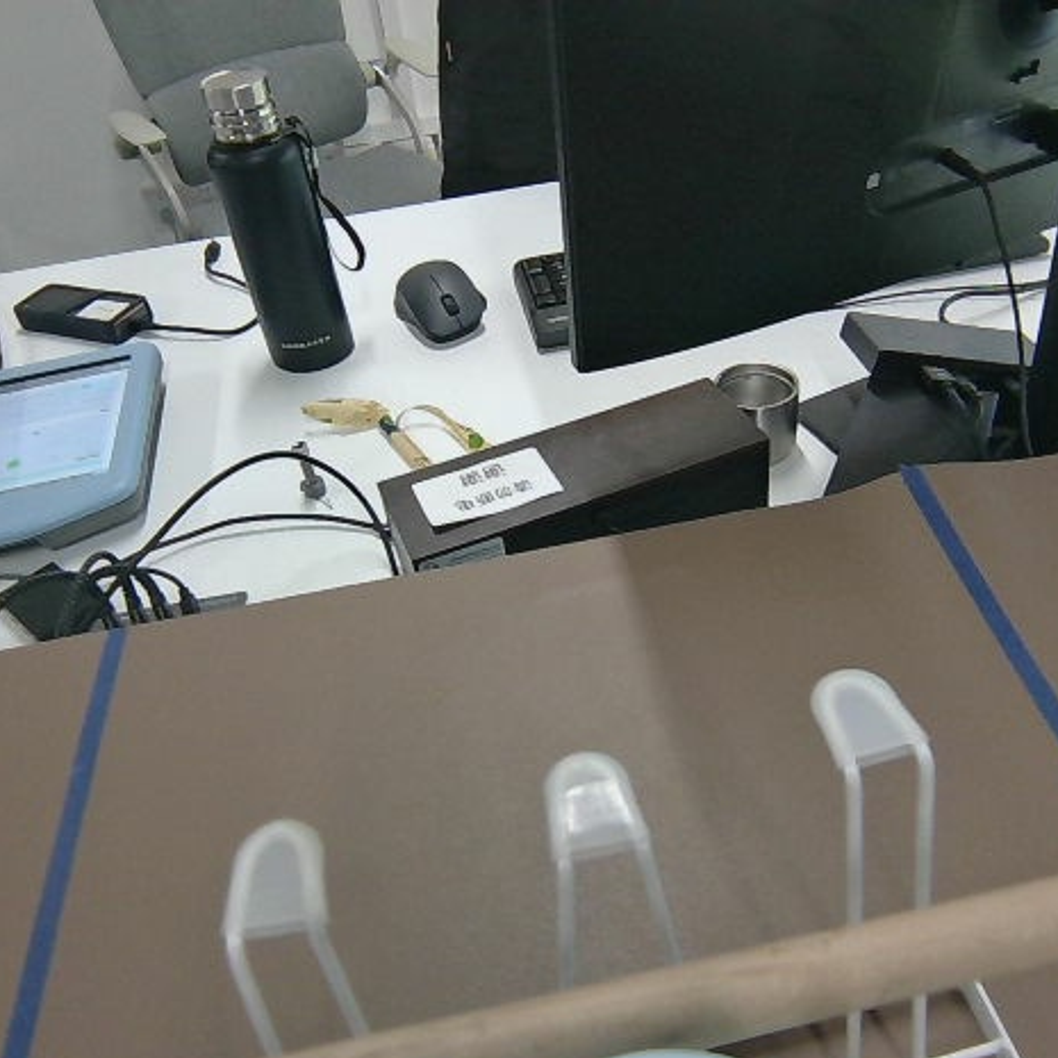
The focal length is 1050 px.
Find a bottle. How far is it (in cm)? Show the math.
Position in the image: (258, 158)
Endpoints: (231, 70), (327, 365)
Size in pixels = √((327 - 231)² + (365 - 70)²) = 310 px
True size ≈ 22.7 cm
Distance = focal length × true size / size in pixels = 1050 × 22.7 / 310 = 76.9 cm
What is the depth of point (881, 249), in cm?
60.1
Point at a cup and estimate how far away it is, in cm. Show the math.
Position in the image: (763, 387)
Endpoints: (745, 364), (796, 439)
Size in pixels = √((796 - 745)² + (439 - 364)²) = 91 px
True size ≈ 6.2 cm
Distance = focal length × true size / size in pixels = 1050 × 6.2 / 91 = 71.5 cm
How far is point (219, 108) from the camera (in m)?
0.744
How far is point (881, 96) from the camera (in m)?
0.535
